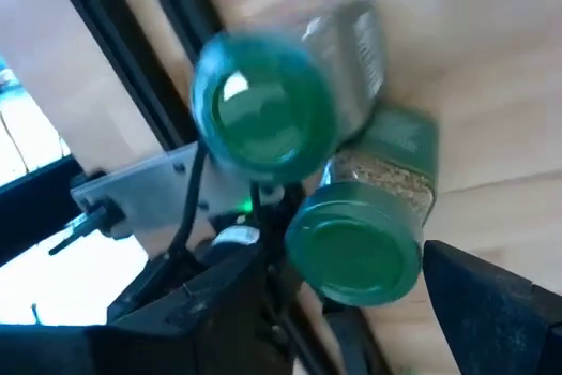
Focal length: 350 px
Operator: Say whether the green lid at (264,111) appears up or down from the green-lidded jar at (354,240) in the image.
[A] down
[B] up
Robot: [B]
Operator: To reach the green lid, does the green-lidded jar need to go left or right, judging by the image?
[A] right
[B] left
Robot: [B]
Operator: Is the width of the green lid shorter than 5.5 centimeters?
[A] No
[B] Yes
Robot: [B]
